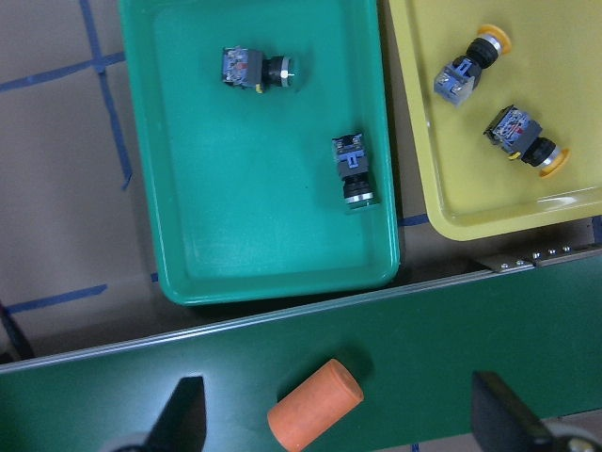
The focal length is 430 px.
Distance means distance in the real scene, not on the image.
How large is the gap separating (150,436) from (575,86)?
1.649 feet

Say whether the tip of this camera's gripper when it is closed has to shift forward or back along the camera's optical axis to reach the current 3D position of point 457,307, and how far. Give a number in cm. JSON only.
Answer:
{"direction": "forward", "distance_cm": 25.1}

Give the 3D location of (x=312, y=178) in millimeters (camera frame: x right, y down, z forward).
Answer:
(7, -48, 467)

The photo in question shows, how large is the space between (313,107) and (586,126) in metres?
0.285

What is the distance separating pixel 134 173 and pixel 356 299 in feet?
0.900

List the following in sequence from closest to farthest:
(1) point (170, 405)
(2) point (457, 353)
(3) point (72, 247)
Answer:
(1) point (170, 405)
(2) point (457, 353)
(3) point (72, 247)

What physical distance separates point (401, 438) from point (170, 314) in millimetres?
276

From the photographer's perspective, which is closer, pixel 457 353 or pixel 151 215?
pixel 457 353

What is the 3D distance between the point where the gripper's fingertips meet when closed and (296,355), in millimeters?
273

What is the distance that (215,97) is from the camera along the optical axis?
46.1 centimetres

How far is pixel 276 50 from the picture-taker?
0.454 m

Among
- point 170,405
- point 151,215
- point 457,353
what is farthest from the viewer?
point 151,215

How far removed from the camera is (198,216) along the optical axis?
1.558ft

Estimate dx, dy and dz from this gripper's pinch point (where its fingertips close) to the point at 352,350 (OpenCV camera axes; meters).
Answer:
(0.033, 0.063, 0.260)

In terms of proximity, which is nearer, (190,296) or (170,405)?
(170,405)

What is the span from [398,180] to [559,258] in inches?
6.68

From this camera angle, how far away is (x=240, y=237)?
0.477m

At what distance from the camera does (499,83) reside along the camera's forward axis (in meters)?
0.450

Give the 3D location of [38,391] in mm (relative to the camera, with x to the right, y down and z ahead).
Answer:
(-265, 166, 427)

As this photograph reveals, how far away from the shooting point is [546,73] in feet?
1.466

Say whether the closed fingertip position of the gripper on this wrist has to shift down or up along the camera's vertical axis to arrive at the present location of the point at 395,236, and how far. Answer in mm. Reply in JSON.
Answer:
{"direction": "up", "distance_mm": 46}

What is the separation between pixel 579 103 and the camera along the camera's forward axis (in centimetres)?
44.9

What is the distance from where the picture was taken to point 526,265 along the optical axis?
1.333 feet

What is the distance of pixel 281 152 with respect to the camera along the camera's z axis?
0.465 metres

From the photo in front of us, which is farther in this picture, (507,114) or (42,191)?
(42,191)

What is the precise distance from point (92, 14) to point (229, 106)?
17.5 centimetres

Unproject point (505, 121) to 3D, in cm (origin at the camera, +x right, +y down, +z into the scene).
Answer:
(19.6, -10.1, 42.8)
